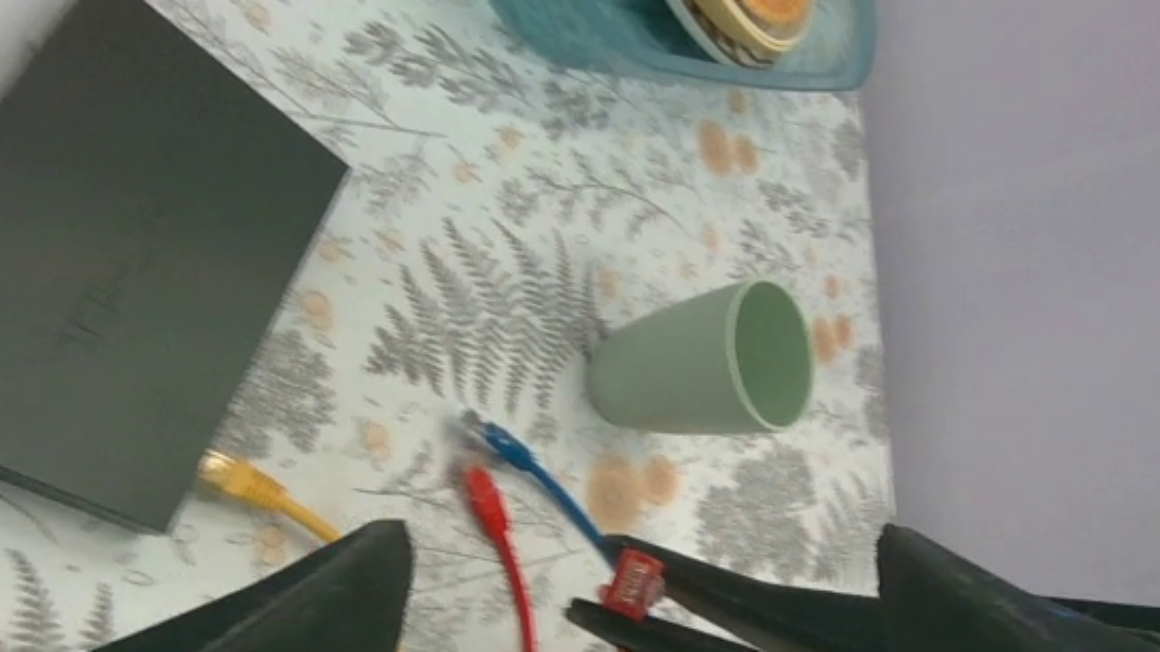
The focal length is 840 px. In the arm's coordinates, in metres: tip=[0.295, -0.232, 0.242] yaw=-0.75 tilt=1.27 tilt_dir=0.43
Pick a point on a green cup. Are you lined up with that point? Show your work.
Green cup: at (719, 362)
Spot straight below the gripper: (147, 574)
Error right in the picture ≈ 0.193 m
Error up in the picture ≈ 0.104 m
Picture right, in the arm's axes = (cos(yaw), sin(yaw)) = (cos(-0.75), sin(-0.75)) = (0.732, -0.682)
Picture up, in the arm's axes = (-sin(yaw), cos(yaw)) = (0.682, 0.732)
Move = error right · picture right + error up · picture up = 0.193 · (0.732, -0.682) + 0.104 · (0.682, 0.732) = (0.212, -0.055) m
New position = tip + move = (0.295, -0.232) + (0.212, -0.055) = (0.507, -0.287) m
Length of the move = √(0.212² + (-0.055)²) = 0.219 m
Lined up (within 0.02 m)? 0.219 ≥ 0.02, so no
